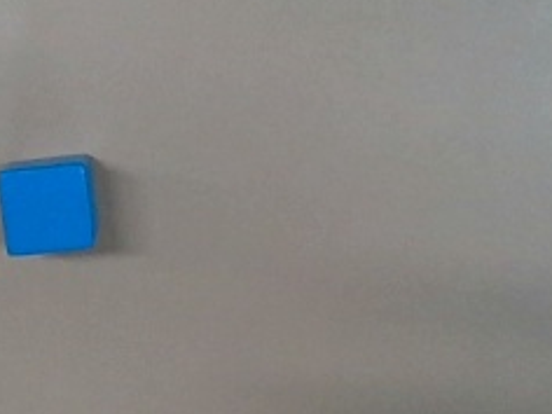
Question: How wide is the blue cube @ (x=47, y=197), for grasping purposes (centimeters)? Answer in JSON.
Answer: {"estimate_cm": 5.5}

Question: what depth is the blue cube @ (x=47, y=197) at
[centimeters] Answer in JSON.
Answer: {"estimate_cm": 50.6}

